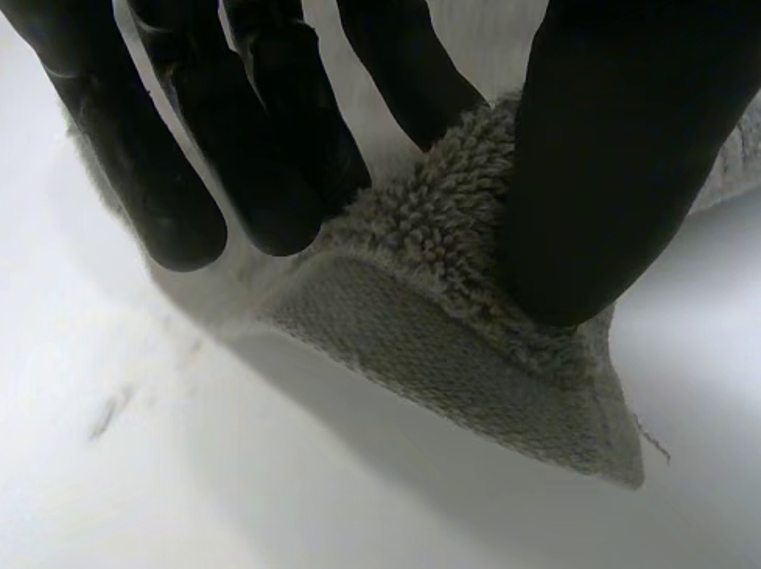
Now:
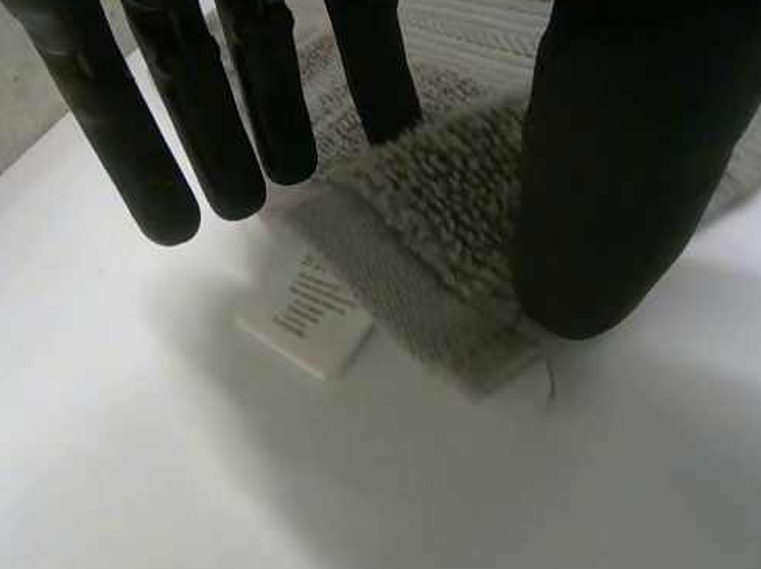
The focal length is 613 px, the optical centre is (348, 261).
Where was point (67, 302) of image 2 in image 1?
[23, 201]
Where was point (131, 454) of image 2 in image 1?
[75, 285]
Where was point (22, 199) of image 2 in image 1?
out of view
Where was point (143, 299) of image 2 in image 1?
[70, 201]
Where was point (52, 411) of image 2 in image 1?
[28, 267]
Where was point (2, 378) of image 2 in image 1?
out of view
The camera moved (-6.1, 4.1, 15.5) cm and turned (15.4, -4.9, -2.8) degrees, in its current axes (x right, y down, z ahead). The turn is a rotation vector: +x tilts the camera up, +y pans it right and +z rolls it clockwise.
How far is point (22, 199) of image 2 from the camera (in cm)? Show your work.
In image 1: out of view, so can't triangulate
Depth by eye ≈ 42.0 cm
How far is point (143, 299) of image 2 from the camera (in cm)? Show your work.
In image 1: (70, 201)
Lens distortion: small
Without the rotation = (70, 201) rotated by (-15.4, 4.9, 2.8) degrees = (129, 354)
Shift in y = 354 − 299 = 55 px
Pixels from centre = 354 − 261 = 93 px
Depth = (focal length × move down − pixels from centre × move ahead) / shift = (613 × 4.1 − 93 × 15.5) / 55 = (2513.3 − 1441.5) / 55 = 1071.8 / 55 = 19.5 cm
